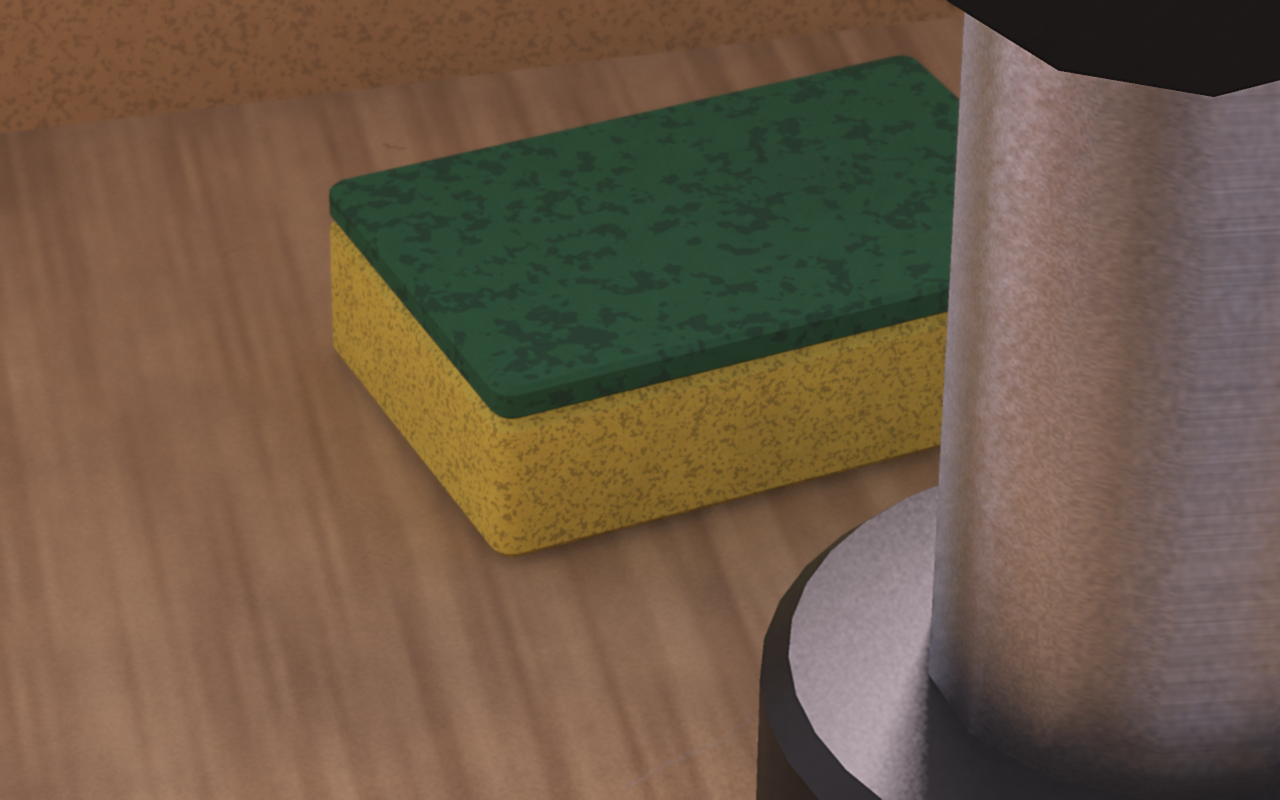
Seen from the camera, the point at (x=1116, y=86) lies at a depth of 0.587 m.
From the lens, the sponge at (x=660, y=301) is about 0.754 m away.
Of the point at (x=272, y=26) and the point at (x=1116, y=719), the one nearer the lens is the point at (x=1116, y=719).
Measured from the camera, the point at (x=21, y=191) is 0.846 m away.
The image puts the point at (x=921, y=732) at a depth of 0.655 m.
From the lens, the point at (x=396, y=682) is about 0.722 m away.
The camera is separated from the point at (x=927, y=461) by 0.776 m.
